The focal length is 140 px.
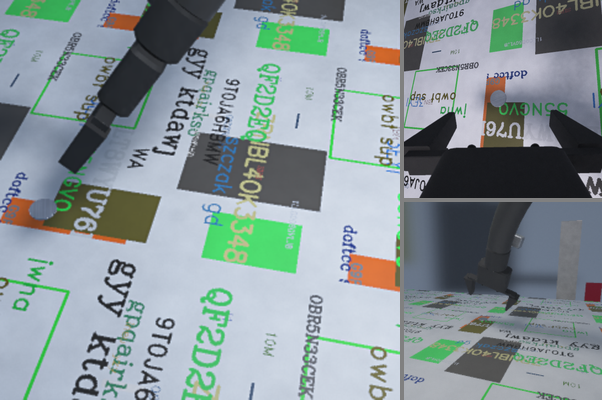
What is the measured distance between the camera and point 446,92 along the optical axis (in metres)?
0.239

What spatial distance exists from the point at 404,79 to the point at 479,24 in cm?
18.6

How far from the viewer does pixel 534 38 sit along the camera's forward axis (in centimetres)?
20.4

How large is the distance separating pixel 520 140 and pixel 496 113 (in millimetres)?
48

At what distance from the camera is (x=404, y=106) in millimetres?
269

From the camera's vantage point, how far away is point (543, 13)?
0.682 feet

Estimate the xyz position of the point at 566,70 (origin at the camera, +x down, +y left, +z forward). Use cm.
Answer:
(-3.5, -7.7, 17.9)

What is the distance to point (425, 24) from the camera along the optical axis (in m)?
0.303

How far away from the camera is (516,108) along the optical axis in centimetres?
19.0

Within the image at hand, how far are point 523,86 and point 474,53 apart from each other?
10.5cm

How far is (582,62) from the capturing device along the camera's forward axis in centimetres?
17.4

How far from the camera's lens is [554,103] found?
0.175 metres

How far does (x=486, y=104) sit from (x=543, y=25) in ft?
0.453

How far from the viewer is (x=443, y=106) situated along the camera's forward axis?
235mm

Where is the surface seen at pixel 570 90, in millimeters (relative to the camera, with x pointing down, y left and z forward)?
(-9, -79, 172)

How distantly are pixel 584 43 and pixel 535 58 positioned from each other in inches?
2.35

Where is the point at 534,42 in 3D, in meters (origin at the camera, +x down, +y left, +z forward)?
(-0.079, -0.044, 0.203)
